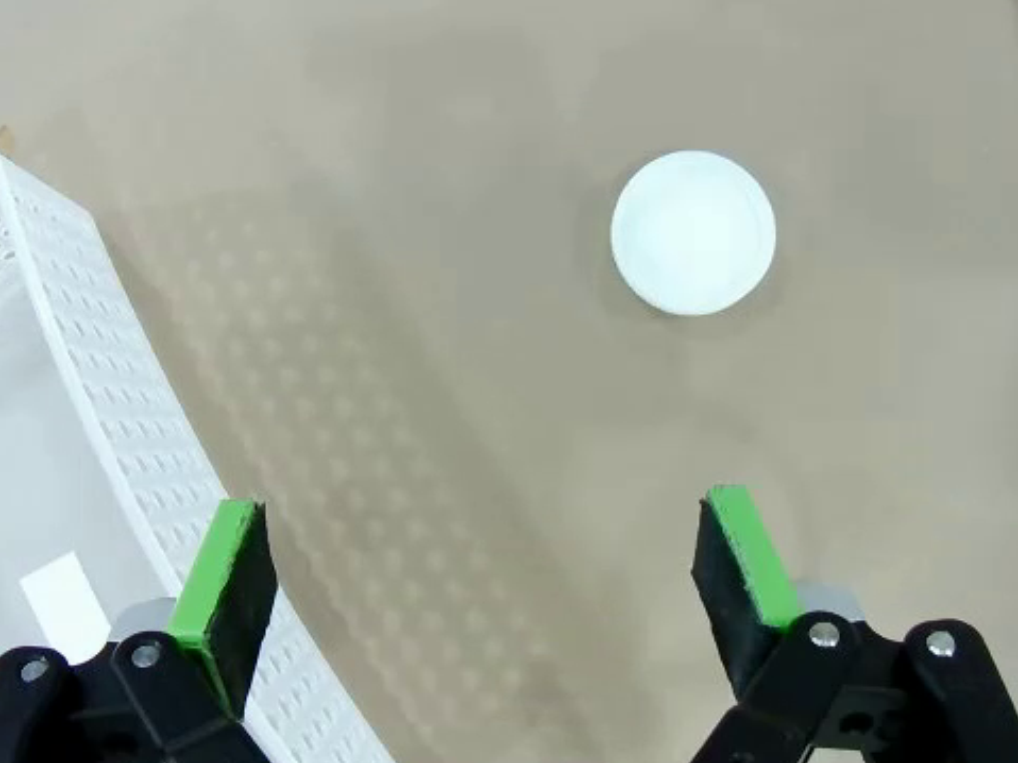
(1) Can I get the width of the small round white lid? Reply in plain English.
Solution: The width across the small round white lid works out to 0.053 m.
(2) What is the distance between the camera and the small round white lid? Reply in plain English.
Solution: The estimated depth of the small round white lid from the camera is 0.240 m.
